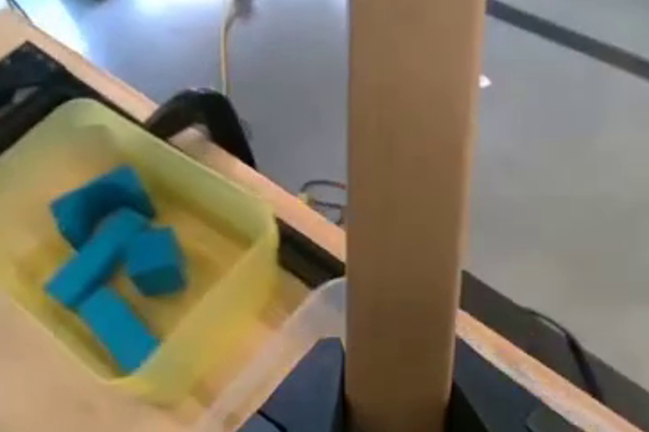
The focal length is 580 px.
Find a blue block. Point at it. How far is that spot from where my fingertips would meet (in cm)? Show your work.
Where the fingertips would meet: pixel (378, 359), depth ≈ 10.9 cm
Blue block: pixel (115, 323), depth ≈ 34.8 cm
Ahead = object depth - fingertip depth = 34.8 - 10.9 = 23.9 cm
Right of the fingertips ≈ -13.5 cm
Down from the fingertips ≈ 1.9 cm
Straight-line distance = √(ahead² + right² + down²) = √(23.9² + (-13.5)² + 1.9²) = 27.5 cm
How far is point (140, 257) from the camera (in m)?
0.36
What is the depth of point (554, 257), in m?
1.32
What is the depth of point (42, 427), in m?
0.34
